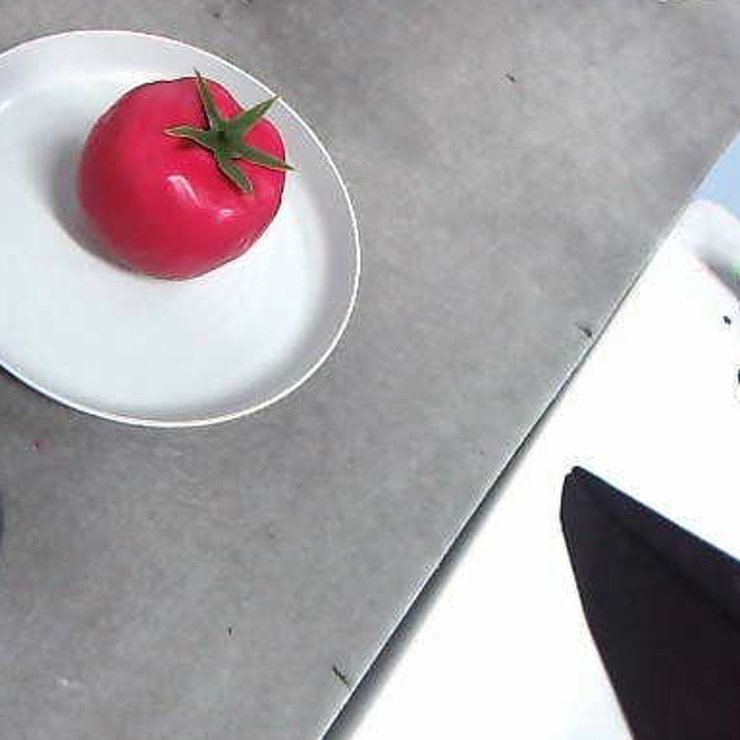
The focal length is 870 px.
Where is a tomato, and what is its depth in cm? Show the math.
Position in the image: (182, 178)
Endpoints: (86, 147), (279, 208)
Apparent span = sqrt((279 - 86)^2 + (208 - 147)^2) = 202 px
Physical span ≈ 7.8 cm
Depth = focal length * physical span / apparent span = 870 * 7.8 / 202 = 33.6 cm
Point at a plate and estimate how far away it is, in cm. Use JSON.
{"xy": [130, 347], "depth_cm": 35.0}
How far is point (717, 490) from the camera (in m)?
0.441
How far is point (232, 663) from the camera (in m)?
0.316
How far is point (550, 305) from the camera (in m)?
0.453
